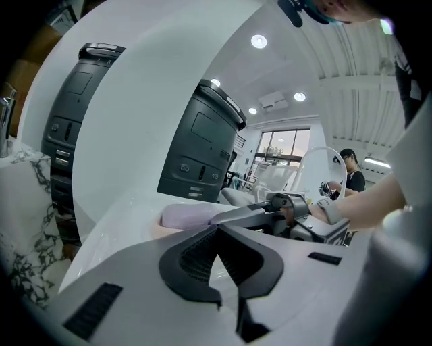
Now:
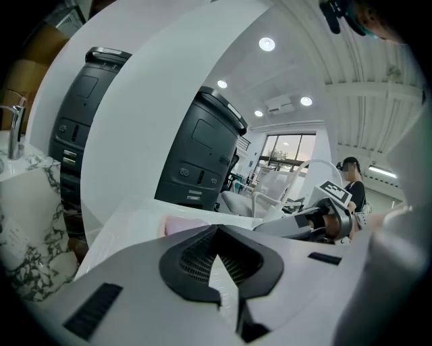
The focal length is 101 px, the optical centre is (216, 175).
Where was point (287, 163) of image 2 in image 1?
[283, 159]
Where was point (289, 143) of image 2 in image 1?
[284, 139]
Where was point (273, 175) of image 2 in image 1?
[270, 171]
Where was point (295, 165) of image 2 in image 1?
[291, 161]
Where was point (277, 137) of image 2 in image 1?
[272, 134]
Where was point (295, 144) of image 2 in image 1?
[290, 140]
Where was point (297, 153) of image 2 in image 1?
[292, 149]
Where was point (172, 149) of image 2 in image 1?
[172, 143]
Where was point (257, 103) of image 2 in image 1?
[251, 100]
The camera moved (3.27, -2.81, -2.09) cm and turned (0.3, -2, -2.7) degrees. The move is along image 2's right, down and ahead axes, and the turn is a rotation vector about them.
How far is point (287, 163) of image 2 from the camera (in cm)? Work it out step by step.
Same point in image 1: (283, 159)
Lens distortion: too large to triangulate
Depth by eye ≈ 498.9 cm
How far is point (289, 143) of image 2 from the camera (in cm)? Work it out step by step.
Same point in image 1: (284, 139)
Lens distortion: too large to triangulate
Depth by eye ≈ 522.1 cm
